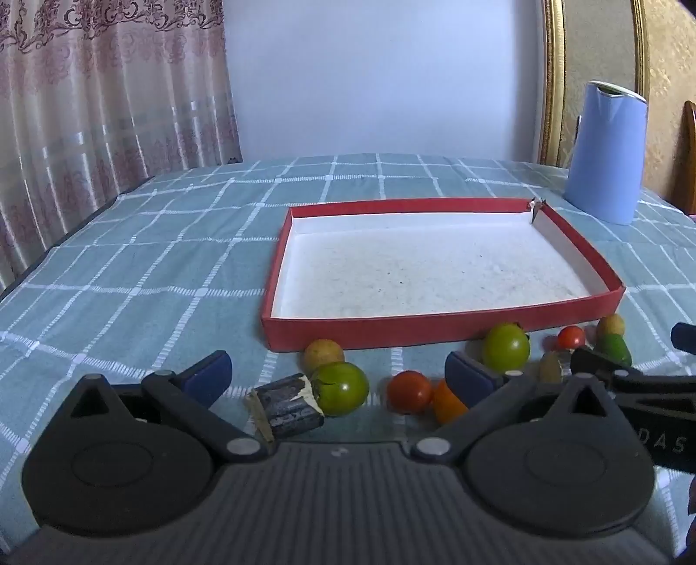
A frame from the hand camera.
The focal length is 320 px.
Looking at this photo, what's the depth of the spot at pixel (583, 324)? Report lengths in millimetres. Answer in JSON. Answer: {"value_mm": 223}
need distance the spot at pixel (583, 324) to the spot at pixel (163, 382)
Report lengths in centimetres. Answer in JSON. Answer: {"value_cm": 30.0}
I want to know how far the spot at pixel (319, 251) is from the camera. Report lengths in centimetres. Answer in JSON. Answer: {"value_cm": 33.6}
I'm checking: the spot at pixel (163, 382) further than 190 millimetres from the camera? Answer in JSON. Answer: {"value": false}
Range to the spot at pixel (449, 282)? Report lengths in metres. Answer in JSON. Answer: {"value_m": 0.282}
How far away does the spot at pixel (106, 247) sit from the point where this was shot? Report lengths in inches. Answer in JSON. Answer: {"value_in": 15.2}
